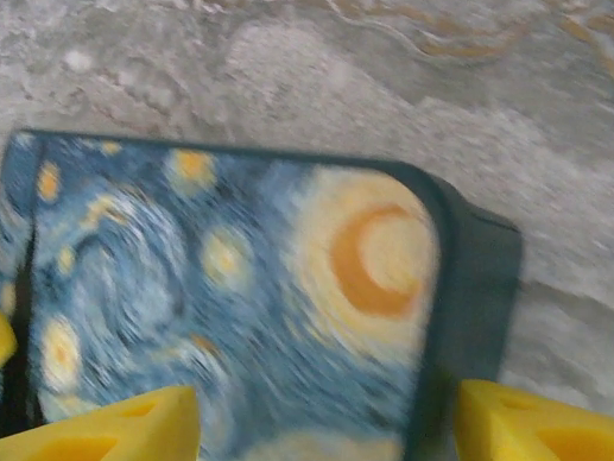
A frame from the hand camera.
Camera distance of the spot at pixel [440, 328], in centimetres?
From the viewpoint of this photo, the spot at pixel [440, 328] is 7.7 centimetres away.
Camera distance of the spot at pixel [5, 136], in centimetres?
From the viewpoint of this photo, the spot at pixel [5, 136] is 34.9 centimetres away.
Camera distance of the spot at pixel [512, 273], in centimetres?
From the viewpoint of this photo, the spot at pixel [512, 273] is 13.1 centimetres away.
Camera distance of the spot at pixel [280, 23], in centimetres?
From the viewpoint of this photo, the spot at pixel [280, 23] is 19.9 centimetres away.
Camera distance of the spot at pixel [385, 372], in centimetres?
From the viewpoint of this photo, the spot at pixel [385, 372] is 7.9 centimetres away.
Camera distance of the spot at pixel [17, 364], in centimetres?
From the viewpoint of this photo, the spot at pixel [17, 364] is 15.8 centimetres away.
